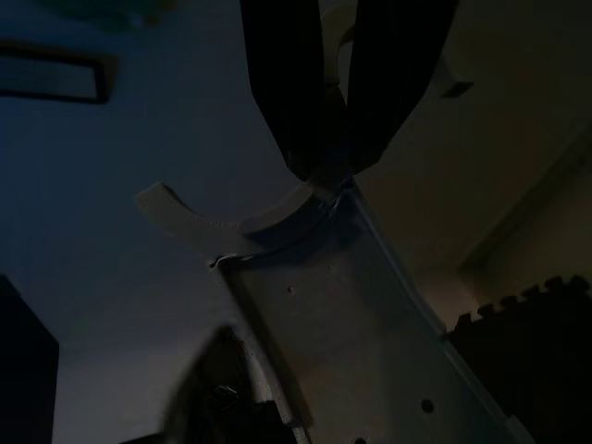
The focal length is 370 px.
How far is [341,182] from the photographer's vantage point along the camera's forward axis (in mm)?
95

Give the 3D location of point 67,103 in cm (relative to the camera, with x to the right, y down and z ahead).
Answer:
(-22.9, -12.4, 36.5)

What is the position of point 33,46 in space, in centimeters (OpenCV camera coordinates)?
(-22.5, -15.4, 31.3)

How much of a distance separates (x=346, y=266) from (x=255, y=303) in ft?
0.084

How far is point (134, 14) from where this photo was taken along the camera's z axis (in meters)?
0.316

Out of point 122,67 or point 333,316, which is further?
point 122,67

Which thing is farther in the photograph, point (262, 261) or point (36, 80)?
point (36, 80)

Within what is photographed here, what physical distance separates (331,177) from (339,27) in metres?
0.034

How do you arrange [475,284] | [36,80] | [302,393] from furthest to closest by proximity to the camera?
[475,284] → [36,80] → [302,393]

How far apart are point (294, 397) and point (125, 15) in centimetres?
34.9

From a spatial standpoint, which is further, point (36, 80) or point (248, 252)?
point (36, 80)

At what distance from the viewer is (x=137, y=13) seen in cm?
31.6

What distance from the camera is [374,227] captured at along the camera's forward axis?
0.100 metres

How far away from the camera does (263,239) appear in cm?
9.1

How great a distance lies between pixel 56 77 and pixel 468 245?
0.818 m

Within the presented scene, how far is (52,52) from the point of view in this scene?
32.1 centimetres

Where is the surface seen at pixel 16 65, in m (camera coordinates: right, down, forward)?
(-0.247, -0.142, 0.322)

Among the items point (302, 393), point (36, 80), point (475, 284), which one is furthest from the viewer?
point (475, 284)

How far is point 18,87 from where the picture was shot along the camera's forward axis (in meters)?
0.338

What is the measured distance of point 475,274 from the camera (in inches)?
33.00

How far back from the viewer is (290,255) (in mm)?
97
